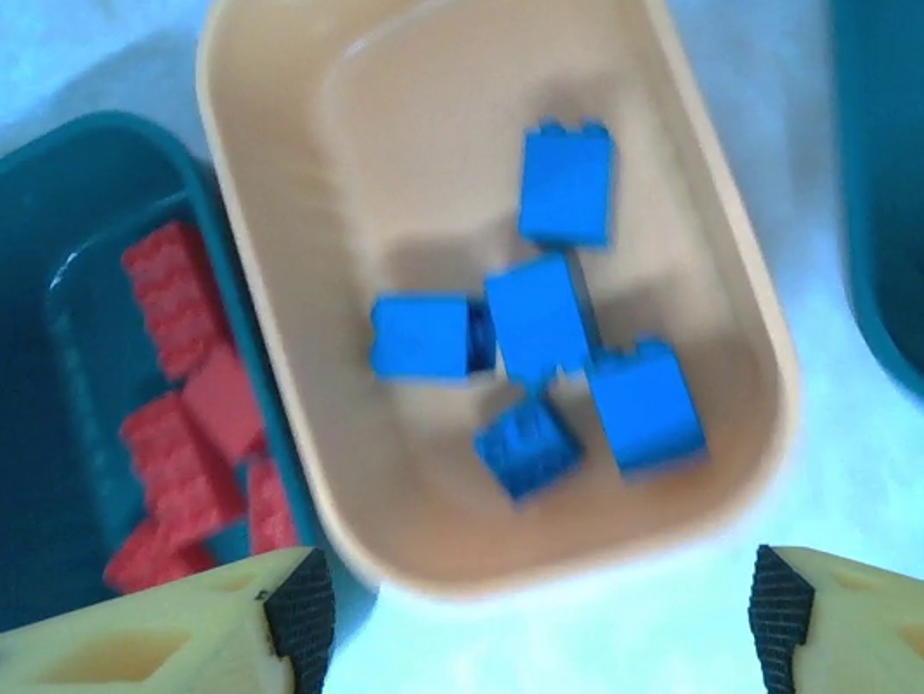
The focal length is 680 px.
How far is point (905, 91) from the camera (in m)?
0.24
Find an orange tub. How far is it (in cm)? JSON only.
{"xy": [247, 160], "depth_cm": 26.6}
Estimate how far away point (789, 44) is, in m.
0.26
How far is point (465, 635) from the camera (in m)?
0.29
